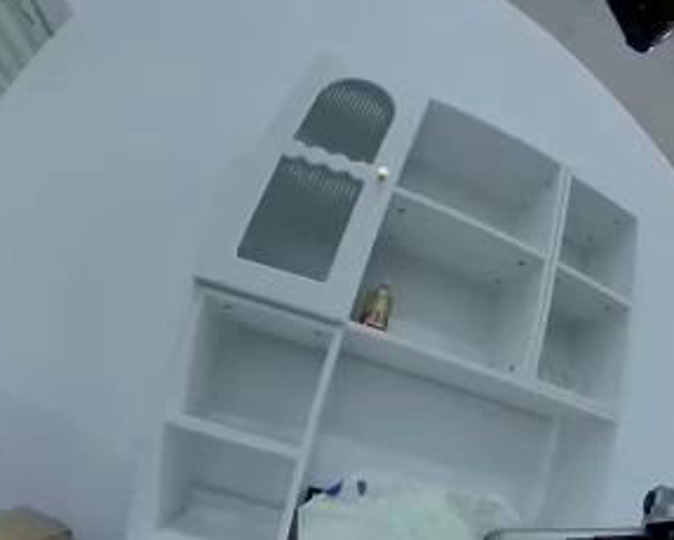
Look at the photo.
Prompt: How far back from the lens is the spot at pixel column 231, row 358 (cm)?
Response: 87.1 cm

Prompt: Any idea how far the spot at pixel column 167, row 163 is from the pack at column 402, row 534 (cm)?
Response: 117.7 cm

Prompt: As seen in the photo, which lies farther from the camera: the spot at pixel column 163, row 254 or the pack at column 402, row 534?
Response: The spot at pixel column 163, row 254

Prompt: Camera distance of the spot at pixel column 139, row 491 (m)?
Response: 0.555 m

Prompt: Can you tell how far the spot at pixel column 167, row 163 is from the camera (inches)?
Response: 43.2 in

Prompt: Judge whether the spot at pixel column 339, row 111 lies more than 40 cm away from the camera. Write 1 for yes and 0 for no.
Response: 1

